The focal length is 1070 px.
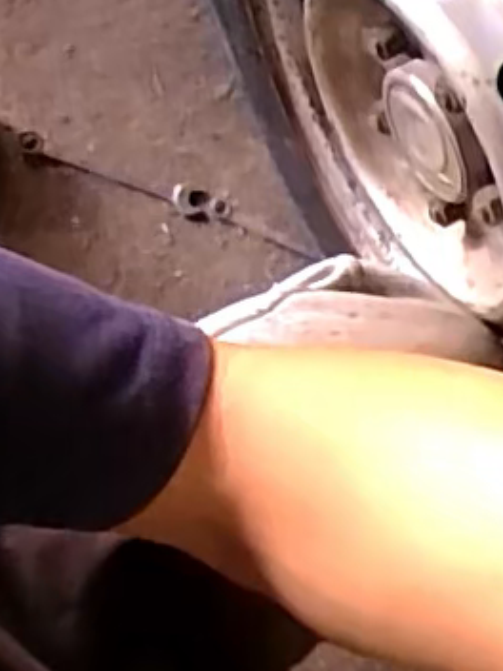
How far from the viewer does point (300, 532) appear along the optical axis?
0.923 ft

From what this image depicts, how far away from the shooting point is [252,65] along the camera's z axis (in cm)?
78.4

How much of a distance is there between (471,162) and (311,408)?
1.029 feet

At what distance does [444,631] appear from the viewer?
258 mm

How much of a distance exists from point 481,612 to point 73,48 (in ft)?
2.932

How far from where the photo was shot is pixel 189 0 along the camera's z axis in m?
1.054

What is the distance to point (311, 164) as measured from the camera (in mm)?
792

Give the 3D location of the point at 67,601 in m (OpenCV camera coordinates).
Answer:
(-0.086, 0.123, 0.520)

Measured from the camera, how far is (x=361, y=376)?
0.290 metres

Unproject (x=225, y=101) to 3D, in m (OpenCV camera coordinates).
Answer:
(-0.025, -0.229, 1.033)

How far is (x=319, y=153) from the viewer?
30.98 inches

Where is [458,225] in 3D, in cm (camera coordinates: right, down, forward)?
(12.8, -6.8, 65.9)

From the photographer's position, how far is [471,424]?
0.873 ft

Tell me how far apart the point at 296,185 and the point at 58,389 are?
57.2 cm

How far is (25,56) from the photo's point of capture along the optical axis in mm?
1039
